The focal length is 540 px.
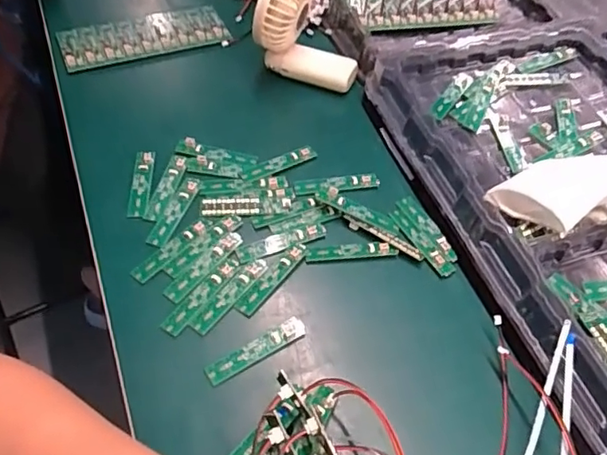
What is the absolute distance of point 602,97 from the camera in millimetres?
606

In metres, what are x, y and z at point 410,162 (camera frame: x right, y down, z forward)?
(0.107, -0.063, 0.539)

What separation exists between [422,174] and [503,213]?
88mm

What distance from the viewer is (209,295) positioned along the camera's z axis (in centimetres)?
45.7

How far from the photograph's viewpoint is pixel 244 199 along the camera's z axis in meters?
0.521

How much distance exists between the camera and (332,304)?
45.9 cm

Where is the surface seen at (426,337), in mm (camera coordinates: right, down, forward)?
(102, 92, 440)

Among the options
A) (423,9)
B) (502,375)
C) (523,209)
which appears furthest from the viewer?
(423,9)

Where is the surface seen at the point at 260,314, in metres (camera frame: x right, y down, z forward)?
(-0.036, 0.074, 0.452)

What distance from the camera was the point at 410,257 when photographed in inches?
19.19

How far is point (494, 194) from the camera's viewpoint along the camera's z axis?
0.477m

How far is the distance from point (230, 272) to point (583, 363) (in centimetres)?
28.6

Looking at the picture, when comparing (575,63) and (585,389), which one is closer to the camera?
(585,389)

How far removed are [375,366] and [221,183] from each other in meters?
0.231

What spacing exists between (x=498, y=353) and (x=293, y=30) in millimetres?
401

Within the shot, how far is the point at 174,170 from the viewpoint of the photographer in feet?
1.782

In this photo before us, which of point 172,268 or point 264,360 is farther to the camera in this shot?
point 172,268

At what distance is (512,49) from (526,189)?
248mm

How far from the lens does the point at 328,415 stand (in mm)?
394

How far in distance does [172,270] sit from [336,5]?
0.423m

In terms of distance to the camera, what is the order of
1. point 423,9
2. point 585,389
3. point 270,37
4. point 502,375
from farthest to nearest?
point 423,9
point 270,37
point 502,375
point 585,389

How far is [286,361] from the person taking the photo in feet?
1.389

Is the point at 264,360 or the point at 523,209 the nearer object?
the point at 264,360
